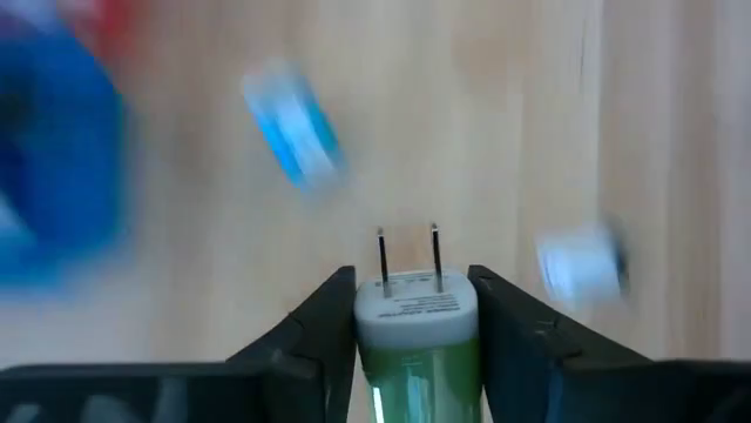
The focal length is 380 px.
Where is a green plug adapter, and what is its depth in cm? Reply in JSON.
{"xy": [415, 341], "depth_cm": 7.8}
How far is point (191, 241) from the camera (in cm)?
20.4
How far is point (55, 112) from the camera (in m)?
0.18
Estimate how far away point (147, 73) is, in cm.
20.6
